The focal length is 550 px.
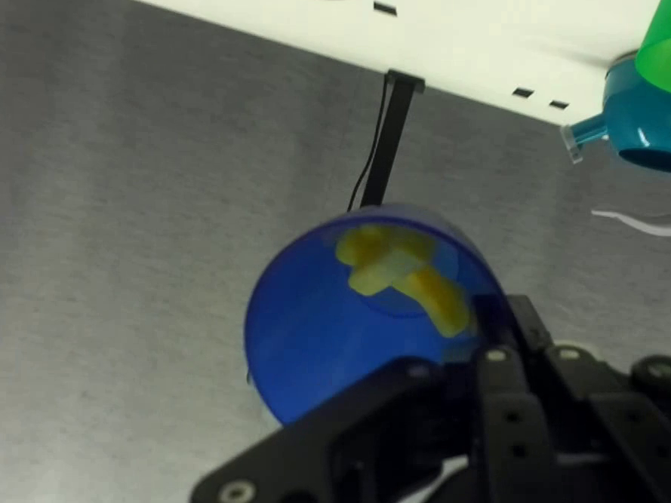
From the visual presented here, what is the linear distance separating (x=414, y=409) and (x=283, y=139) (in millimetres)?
993

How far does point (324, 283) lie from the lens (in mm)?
190

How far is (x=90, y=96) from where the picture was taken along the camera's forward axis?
112.0cm

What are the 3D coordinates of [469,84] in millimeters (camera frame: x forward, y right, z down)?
(608, 149, -186)

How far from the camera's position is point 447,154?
1025 millimetres

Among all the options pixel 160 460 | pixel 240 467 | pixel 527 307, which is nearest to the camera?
pixel 240 467

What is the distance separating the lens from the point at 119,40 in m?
1.104

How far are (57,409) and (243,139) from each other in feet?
2.132

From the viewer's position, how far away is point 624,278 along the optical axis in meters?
1.000

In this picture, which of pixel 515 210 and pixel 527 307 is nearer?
pixel 527 307

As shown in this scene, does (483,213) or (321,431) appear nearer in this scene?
(321,431)

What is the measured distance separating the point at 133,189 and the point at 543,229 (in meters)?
0.790

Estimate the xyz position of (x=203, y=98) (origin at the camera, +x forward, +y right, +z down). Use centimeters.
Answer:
(108.8, -24.7, -29.0)

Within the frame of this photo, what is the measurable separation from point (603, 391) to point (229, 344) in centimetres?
104.3

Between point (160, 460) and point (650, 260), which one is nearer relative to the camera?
point (650, 260)

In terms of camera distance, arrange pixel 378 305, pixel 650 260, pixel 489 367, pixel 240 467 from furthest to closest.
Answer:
1. pixel 650 260
2. pixel 378 305
3. pixel 489 367
4. pixel 240 467

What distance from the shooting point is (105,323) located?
113.7 centimetres

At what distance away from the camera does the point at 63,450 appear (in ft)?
3.809

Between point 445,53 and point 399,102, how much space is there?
0.123 meters

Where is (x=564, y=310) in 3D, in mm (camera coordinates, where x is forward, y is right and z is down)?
(1020, 439, 113)

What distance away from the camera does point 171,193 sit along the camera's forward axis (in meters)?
1.107

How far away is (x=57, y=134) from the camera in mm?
1132

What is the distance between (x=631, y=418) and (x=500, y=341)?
43 mm
